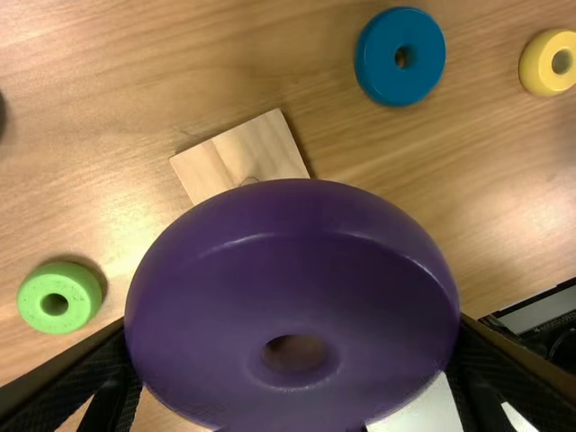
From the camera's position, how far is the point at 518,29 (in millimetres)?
278

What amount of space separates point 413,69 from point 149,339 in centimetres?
24.8

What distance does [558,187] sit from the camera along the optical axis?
12.76 inches

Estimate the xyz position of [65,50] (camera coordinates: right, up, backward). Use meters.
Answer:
(-0.146, 0.106, -0.226)

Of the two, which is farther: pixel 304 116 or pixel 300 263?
pixel 304 116

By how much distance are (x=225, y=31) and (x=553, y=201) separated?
32.4 cm

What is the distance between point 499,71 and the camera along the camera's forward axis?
28.4 cm

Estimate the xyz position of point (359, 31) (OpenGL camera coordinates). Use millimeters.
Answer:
(50, 134, -256)

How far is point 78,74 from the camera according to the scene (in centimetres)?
23.1

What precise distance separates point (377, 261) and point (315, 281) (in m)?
0.013

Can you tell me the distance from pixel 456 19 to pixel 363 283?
11.01 inches

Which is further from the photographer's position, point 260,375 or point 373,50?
point 373,50

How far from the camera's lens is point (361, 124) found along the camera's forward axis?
0.275 metres

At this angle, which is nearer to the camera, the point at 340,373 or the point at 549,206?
the point at 340,373

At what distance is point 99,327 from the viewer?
0.278 m

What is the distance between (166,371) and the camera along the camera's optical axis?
79 mm

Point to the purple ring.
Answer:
(292, 301)

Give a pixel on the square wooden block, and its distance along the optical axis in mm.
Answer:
[238,161], 248 mm

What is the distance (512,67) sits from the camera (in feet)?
0.937
